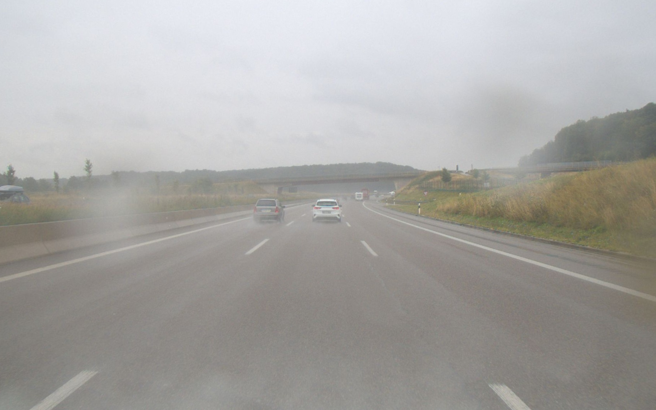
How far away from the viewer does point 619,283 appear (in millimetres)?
11654

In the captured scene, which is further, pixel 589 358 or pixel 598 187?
pixel 598 187

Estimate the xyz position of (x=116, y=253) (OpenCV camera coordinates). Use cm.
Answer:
(-577, 125, 1705)

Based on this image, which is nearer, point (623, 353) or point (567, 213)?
point (623, 353)

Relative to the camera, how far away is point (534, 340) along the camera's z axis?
6.83 meters

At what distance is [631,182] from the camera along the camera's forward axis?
2764cm

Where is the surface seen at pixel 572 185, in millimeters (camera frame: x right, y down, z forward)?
(13475, -1002, 34082)

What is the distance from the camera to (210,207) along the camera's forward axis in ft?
131

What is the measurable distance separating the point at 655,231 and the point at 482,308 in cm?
1630

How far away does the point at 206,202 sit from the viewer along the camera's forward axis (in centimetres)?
4007

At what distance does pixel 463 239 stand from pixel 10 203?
15561mm

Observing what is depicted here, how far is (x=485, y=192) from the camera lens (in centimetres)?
5536

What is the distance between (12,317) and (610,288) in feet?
30.8

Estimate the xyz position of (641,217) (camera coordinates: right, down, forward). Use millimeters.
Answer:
(12107, 442, 23893)

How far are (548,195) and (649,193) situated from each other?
11740 millimetres

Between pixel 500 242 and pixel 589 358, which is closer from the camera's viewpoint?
pixel 589 358

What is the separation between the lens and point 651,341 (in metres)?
6.92

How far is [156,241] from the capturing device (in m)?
21.4

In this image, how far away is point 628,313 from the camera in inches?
333

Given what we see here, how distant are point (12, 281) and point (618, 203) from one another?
77.3 ft

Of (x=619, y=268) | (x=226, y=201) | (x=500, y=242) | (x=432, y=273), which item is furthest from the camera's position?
(x=226, y=201)

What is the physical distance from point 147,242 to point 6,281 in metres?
9.51

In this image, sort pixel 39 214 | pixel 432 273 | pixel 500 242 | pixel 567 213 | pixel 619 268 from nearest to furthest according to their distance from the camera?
pixel 432 273 → pixel 619 268 → pixel 39 214 → pixel 500 242 → pixel 567 213
